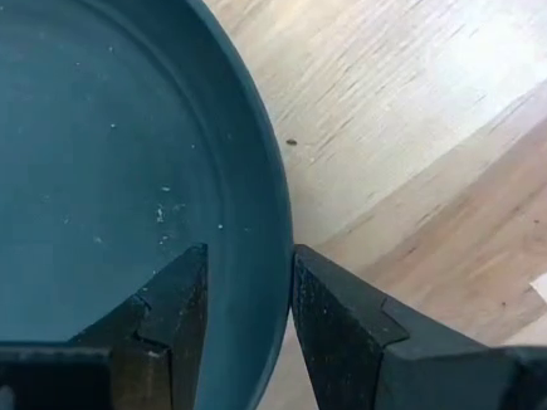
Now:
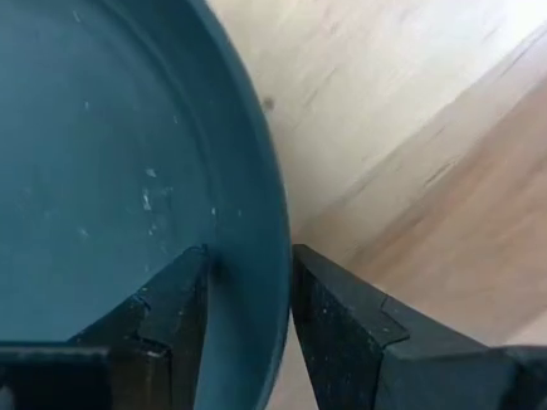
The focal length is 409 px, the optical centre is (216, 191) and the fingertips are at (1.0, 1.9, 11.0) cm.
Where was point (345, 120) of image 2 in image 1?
[355, 162]
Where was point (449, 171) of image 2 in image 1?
[439, 213]
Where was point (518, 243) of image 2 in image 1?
[493, 276]
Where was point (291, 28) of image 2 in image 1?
[313, 83]
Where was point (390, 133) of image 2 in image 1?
[393, 176]
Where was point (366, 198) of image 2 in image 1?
[367, 230]
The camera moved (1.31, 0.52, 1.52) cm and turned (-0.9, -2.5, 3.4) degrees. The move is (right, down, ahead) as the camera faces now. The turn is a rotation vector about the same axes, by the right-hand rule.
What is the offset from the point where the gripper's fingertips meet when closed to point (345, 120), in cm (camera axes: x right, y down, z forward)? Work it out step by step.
Match in image 1: (355, 162)
Lens distortion: small
With the camera's turn undone = (355, 162) rotated by (0.9, 2.5, -3.4) degrees = (373, 146)
Shift in x = 373 - 345 = 28 px
Pixels from centre = 373 - 216 = 157 px
Depth = (focal length · move right - pixels from centre · move ahead) / shift = (409 · 1.31 - 157 · 1.52) / 28 = (535.79 - 238.64) / 28 = 297.15 / 28 = 10.6 cm
Right of the camera = (x - centre x) · depth / focal length = (345 - 216) · 10.6 / 409 = 3.3 cm
Down from the camera = (y - centre y) · depth / focal length = (120 - 191) · 10.6 / 409 = -1.8 cm
Offset = (right, down, depth) - fingertips = (3.3, -1.8, 10.6) - (1.0, 1.9, 11.0) = (2.3, -3.7, -0.4) cm
Between the fingers? no
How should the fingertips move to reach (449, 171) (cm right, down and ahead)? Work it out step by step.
Match in image 1: (439, 213)
Lens distortion: small
With the camera's turn undone = (439, 213) rotated by (0.9, 2.5, -3.4) degrees = (463, 193)
Shift in y = 193 - 171 = 22 px
Pixels from centre = 193 - 191 = 2 px
Depth = (focal length · move down - pixels from centre · move ahead) / shift = (409 · 0.52 - 2 · 1.52) / 22 = (212.68 - 3.04) / 22 = 209.64 / 22 = 9.5 cm
Right of the camera = (x - centre x) · depth / focal length = (449 - 216) · 9.5 / 409 = 5.4 cm
Down from the camera = (y - centre y) · depth / focal length = (171 - 191) · 9.5 / 409 = -0.5 cm
Offset = (right, down, depth) - fingertips = (5.4, -0.5, 9.5) - (1.0, 1.9, 11.0) = (4.4, -2.4, -1.5) cm
Between the fingers? no
